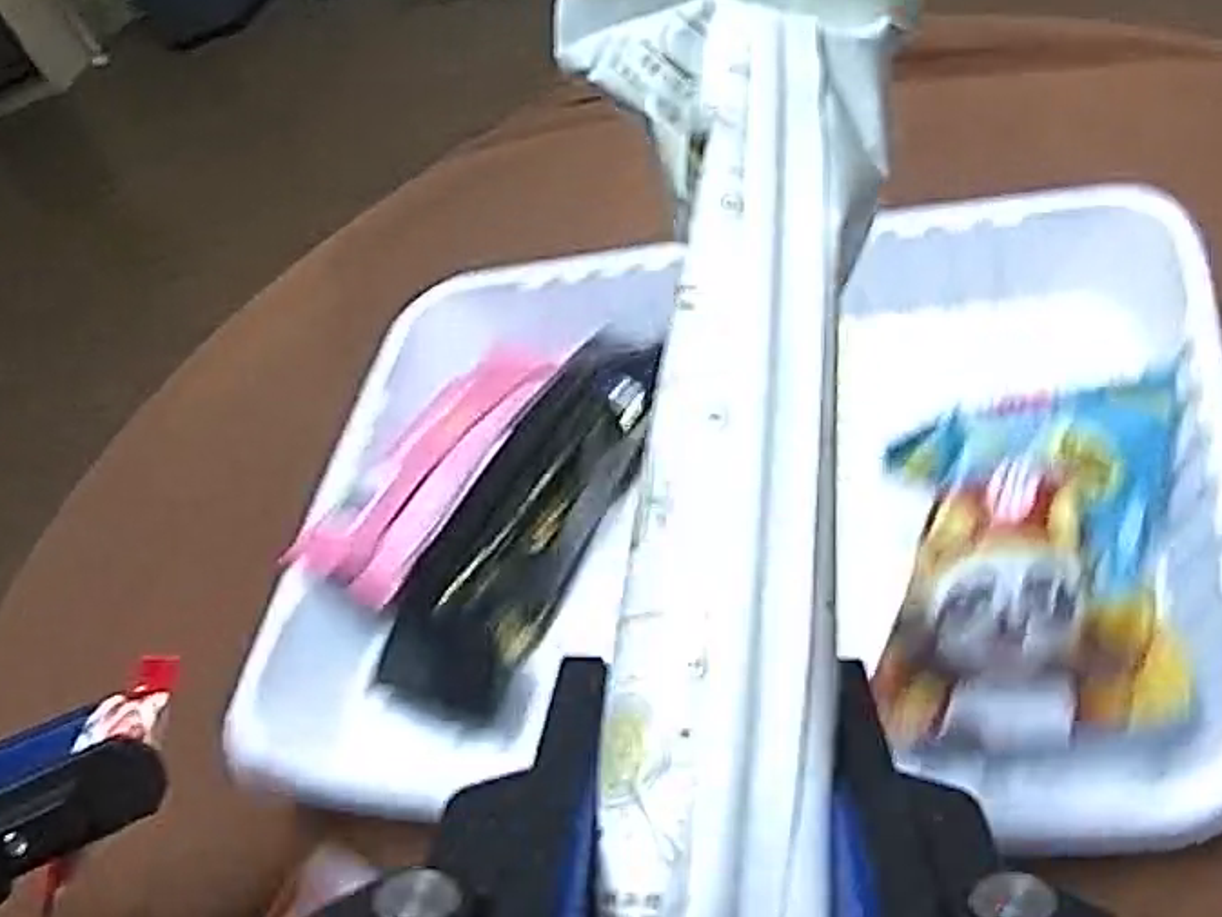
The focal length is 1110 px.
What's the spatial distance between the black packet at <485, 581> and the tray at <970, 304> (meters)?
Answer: Roughly 0.17 meters
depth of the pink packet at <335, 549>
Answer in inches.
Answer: Roughly 13 inches
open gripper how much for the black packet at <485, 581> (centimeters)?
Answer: Roughly 4 centimeters
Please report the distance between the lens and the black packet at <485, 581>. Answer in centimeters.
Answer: Roughly 30 centimeters
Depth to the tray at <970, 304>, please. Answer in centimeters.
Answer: Roughly 34 centimeters
